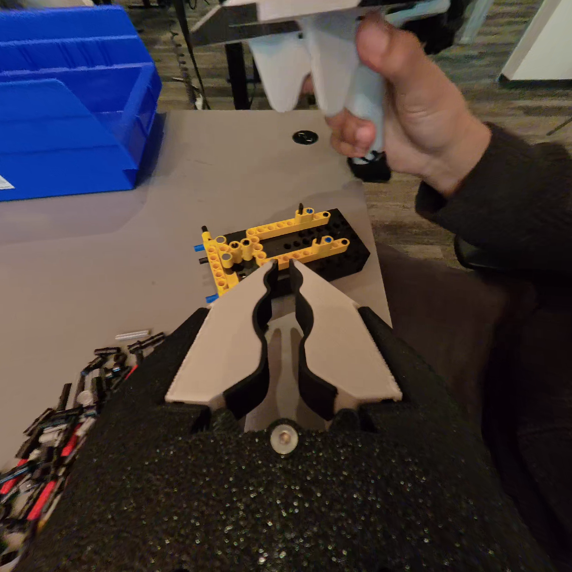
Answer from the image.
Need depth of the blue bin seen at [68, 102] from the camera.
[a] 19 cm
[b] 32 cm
a
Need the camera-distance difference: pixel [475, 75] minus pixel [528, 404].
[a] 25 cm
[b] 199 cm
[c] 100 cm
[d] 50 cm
b
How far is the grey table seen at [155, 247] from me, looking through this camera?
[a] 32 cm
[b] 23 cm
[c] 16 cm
b
